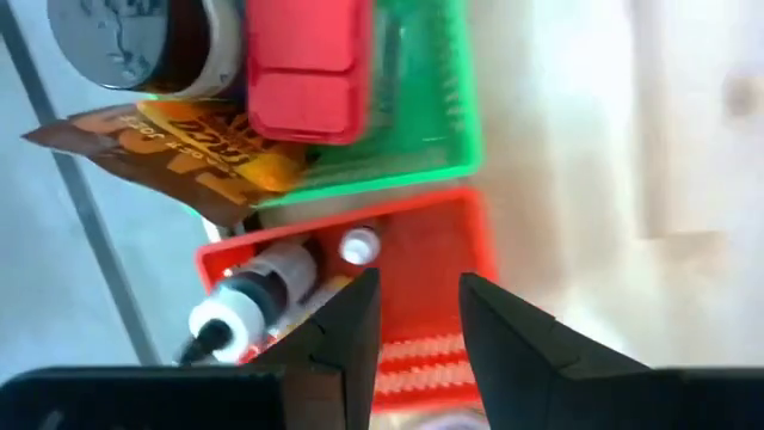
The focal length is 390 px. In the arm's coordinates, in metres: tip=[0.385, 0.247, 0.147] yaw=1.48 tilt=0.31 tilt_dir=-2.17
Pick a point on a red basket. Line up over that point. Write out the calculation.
Red basket: pixel (433, 232)
Spot straight below the gripper: (461, 209)
Gap right in the image ~ -0.017 m
Gap up in the image ~ -0.015 m
Image right, in the arm's axes = (cos(yaw), sin(yaw)) = (cos(1.48), sin(1.48)) = (0.091, 0.996)
Image up, in the arm's axes = (-sin(yaw), cos(yaw)) = (-0.996, 0.091)
Move = gap right * image right + gap up * image up = -0.017 * (0.091, 0.996) + (-0.015) * (-0.996, 0.091) = (0.013, -0.018) m
Target = tip + move = (0.385, 0.247) + (0.013, -0.018) = (0.398, 0.229) m
Distance to move = sqrt(0.013**2 + (-0.018)**2) = 0.022 m
Lined up before the move (within 0.02 m)? 0.022 >= 0.02, so no
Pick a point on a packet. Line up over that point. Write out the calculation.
Packet: pixel (184, 148)
Spot straight below the gripper: (461, 209)
Gap right in the image ~ -0.097 m
Gap up in the image ~ 0.038 m
Image right, in the arm's axes = (cos(yaw), sin(yaw)) = (cos(1.48), sin(1.48)) = (0.091, 0.996)
Image up, in the arm's axes = (-sin(yaw), cos(yaw)) = (-0.996, 0.091)
Move = gap right * image right + gap up * image up = -0.097 * (0.091, 0.996) + 0.038 * (-0.996, 0.091) = (-0.047, -0.093) m
Target = tip + move = (0.385, 0.247) + (-0.047, -0.093) = (0.338, 0.154) m
Distance to move = sqrt((-0.047)**2 + (-0.093)**2) = 0.104 m
Lined up before the move (within 0.02 m)? 0.104 >= 0.02, so no
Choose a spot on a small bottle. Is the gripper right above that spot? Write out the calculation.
Small bottle: pixel (269, 284)
Spot straight below the gripper: (461, 209)
Gap right in the image ~ -0.088 m
Gap up in the image ~ -0.029 m
Image right, in the arm's axes = (cos(yaw), sin(yaw)) = (cos(1.48), sin(1.48)) = (0.091, 0.996)
Image up, in the arm's axes = (-sin(yaw), cos(yaw)) = (-0.996, 0.091)
Move = gap right * image right + gap up * image up = -0.088 * (0.091, 0.996) + (-0.029) * (-0.996, 0.091) = (0.021, -0.090) m
Target = tip + move = (0.385, 0.247) + (0.021, -0.090) = (0.406, 0.157) m
Distance to move = sqrt(0.021**2 + (-0.090)**2) = 0.092 m
Lined up (within 0.02 m)? 0.092 >= 0.02, so no
